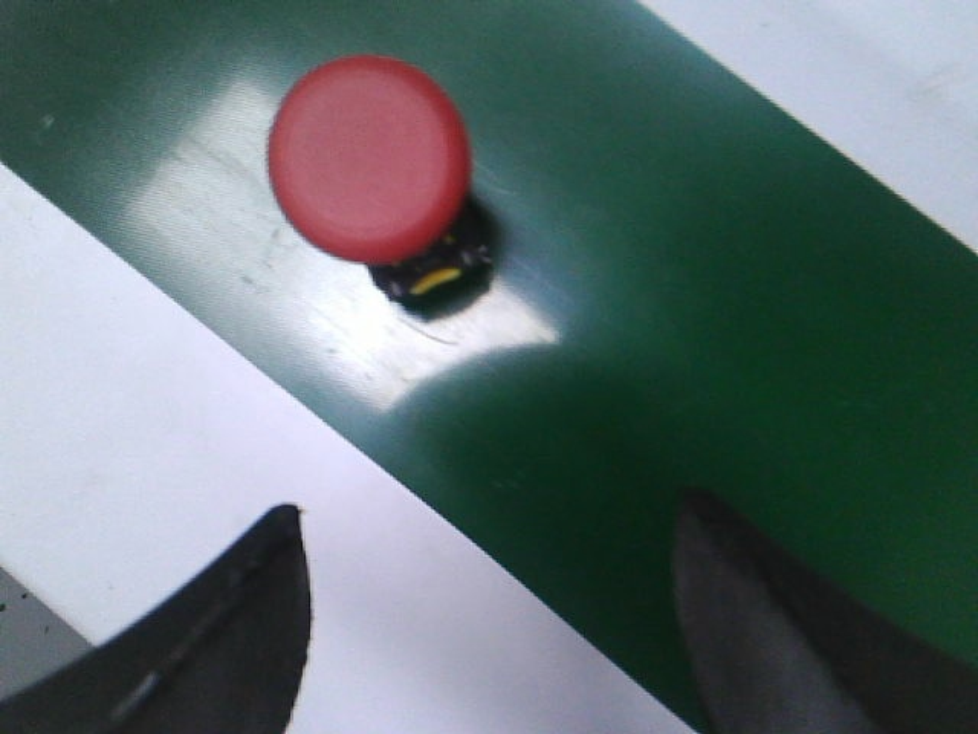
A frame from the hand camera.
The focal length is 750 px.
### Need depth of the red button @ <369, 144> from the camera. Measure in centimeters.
11.7

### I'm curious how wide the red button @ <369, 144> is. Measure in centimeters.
3.2

